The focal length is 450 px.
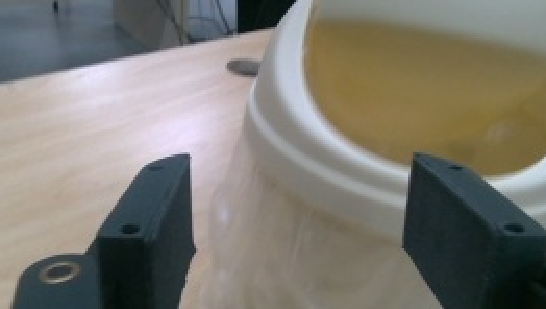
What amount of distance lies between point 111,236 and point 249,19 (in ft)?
5.881

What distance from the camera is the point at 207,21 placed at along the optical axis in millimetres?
2009

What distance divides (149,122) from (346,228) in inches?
11.57

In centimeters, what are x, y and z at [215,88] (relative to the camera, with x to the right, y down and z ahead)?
(-6.1, -6.9, 47.7)

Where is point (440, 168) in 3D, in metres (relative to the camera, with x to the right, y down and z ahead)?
(0.035, 0.003, 0.096)

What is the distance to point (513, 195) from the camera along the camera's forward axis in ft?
0.462

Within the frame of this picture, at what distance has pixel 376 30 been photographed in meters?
0.159

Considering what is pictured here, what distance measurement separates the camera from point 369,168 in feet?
0.464

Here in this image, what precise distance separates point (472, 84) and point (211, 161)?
23.9cm

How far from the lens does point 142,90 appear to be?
17.79 inches

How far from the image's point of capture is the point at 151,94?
0.446 meters

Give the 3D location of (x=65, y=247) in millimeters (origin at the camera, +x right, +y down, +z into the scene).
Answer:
(-130, 58, 274)

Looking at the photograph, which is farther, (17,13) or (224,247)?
(17,13)

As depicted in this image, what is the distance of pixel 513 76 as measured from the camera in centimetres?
16.4

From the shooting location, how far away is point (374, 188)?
0.465ft

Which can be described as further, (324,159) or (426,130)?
(426,130)

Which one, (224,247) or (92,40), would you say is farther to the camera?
(92,40)

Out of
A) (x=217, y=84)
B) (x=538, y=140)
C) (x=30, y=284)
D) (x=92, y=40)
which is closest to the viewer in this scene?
(x=30, y=284)

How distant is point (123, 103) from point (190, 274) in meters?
0.217

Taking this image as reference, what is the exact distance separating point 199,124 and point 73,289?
1.178ft

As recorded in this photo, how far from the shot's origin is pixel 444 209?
0.089 m

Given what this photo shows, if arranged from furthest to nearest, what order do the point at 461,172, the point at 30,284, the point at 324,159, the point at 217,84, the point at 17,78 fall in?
the point at 17,78 > the point at 217,84 > the point at 324,159 > the point at 461,172 > the point at 30,284

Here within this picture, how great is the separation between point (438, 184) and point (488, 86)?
3.79 inches
